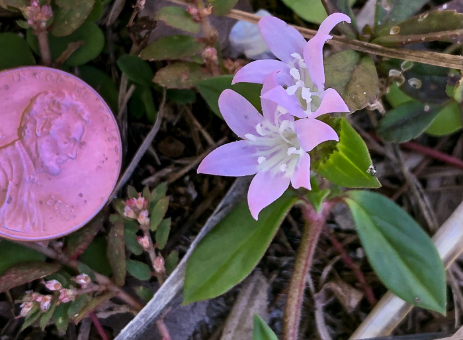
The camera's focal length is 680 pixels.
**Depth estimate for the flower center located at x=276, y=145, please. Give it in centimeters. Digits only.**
7.0

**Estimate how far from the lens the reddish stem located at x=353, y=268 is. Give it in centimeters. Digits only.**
8.4

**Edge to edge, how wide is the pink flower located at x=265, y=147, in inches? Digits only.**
0.5

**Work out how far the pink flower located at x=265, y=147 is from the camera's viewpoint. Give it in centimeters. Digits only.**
7.0

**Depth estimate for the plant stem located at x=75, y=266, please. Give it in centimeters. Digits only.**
8.1

